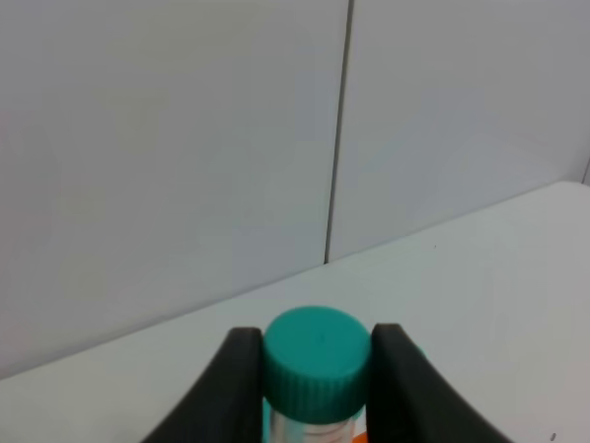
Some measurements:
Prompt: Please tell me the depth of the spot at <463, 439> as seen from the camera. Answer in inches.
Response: 3.2 inches

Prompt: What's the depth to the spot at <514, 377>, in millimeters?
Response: 441 millimeters

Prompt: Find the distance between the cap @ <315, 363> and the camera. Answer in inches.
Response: 4.2 inches

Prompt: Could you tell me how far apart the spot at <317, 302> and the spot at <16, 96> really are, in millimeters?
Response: 276 millimeters

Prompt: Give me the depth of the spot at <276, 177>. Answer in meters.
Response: 0.466 meters

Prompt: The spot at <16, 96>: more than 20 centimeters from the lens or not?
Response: yes

